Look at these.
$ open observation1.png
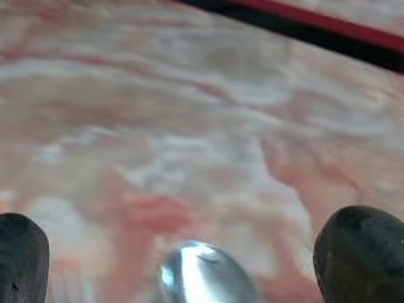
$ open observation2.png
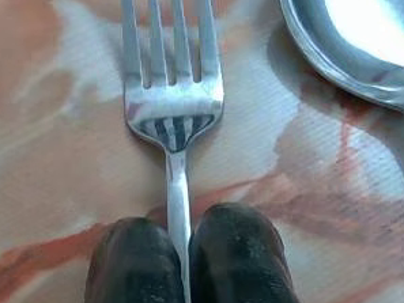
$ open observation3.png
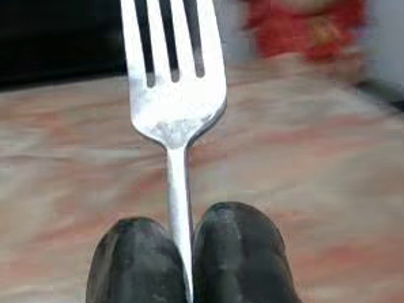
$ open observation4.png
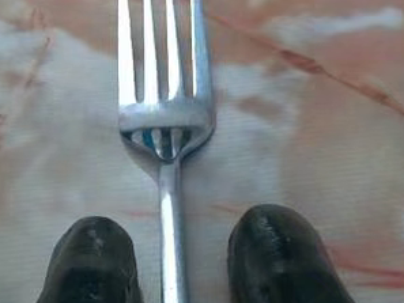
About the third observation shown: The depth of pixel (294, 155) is 20.5 inches.
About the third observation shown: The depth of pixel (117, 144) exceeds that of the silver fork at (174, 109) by 18.1 inches.
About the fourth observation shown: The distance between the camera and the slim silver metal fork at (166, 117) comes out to 5.3 inches.
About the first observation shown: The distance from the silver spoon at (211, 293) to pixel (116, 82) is 11.9 inches.
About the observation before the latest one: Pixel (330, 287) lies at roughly 12.7 inches from the camera.
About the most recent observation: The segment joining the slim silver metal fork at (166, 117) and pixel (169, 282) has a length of 1.8 inches.
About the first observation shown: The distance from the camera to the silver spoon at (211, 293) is 8.6 inches.
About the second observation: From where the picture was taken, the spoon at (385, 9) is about 5.1 inches away.
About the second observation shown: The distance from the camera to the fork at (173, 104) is 5.2 inches.
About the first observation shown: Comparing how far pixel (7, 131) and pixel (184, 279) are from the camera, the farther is pixel (7, 131).
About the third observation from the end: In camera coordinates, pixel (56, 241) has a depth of 4.6 inches.
